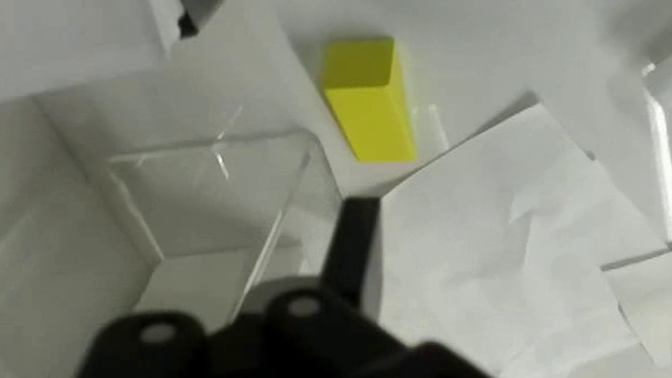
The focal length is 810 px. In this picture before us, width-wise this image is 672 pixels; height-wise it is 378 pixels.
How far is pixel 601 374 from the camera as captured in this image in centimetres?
44.4

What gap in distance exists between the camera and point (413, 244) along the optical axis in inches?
16.29

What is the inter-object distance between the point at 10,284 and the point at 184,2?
8.10 inches

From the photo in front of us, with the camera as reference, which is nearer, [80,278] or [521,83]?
[521,83]

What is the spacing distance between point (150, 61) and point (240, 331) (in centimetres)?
12.3

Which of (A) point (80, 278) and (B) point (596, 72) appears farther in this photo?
(A) point (80, 278)

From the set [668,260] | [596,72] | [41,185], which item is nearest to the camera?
[596,72]

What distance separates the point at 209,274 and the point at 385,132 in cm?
13.5

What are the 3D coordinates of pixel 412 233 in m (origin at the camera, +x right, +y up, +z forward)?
(0.039, -0.022, 0.410)

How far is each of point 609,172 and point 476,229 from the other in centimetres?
7.3

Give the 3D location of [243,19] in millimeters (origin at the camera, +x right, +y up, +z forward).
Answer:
(-40, 74, 357)

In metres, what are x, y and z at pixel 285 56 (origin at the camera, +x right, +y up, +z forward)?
(-0.022, 0.059, 0.364)

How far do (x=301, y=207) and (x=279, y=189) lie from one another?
5.0 cm

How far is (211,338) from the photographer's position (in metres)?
0.118

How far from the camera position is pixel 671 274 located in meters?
0.387

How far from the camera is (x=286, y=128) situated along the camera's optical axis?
38.9 centimetres

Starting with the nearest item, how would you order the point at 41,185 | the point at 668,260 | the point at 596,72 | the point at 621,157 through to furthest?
1. the point at 596,72
2. the point at 621,157
3. the point at 668,260
4. the point at 41,185

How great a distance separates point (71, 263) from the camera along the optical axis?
41.6cm

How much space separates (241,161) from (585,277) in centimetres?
18.2

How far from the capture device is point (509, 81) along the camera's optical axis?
0.346m

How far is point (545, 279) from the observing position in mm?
407

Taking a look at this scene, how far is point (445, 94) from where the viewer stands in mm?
357
